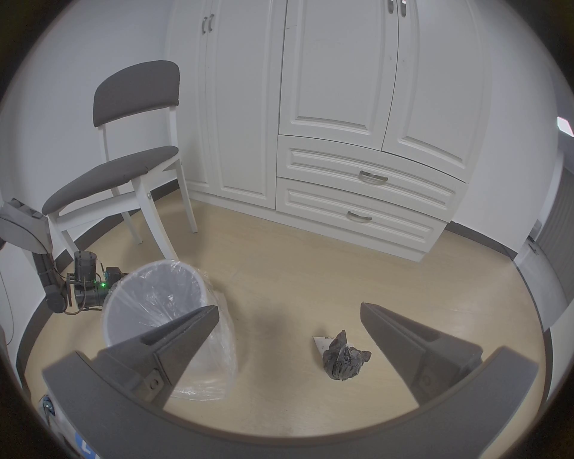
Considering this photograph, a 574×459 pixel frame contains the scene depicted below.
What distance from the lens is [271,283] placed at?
0.543 meters

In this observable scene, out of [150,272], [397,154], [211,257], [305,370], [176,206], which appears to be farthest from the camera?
[176,206]

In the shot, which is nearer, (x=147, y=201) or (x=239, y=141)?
(x=147, y=201)

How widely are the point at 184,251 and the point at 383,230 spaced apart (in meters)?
0.903

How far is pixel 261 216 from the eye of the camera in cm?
87.3

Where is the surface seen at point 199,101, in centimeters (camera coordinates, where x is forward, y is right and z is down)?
(57.6, -44.4, -64.7)

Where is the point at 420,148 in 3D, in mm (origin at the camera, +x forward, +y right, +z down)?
(402, 471, -286)

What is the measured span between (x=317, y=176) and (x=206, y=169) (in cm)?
63.7

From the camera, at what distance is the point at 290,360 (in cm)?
34.2

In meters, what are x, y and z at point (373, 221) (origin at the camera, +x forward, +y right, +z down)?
(0.630, 0.379, -0.035)

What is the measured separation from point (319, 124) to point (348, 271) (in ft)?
1.920

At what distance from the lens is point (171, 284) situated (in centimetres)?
27.6

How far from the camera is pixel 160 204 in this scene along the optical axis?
0.949 m

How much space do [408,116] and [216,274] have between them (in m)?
0.897

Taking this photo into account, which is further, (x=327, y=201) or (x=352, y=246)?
(x=352, y=246)

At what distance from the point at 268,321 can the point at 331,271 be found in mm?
312

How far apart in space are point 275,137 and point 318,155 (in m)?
0.192

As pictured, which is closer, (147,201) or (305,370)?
(147,201)

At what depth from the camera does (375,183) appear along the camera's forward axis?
0.534 m

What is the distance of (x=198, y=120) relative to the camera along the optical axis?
0.642m

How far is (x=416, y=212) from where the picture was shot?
526 millimetres

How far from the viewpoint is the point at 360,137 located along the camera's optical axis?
47.0 cm

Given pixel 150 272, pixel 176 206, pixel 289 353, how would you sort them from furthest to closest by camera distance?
pixel 176 206 → pixel 289 353 → pixel 150 272
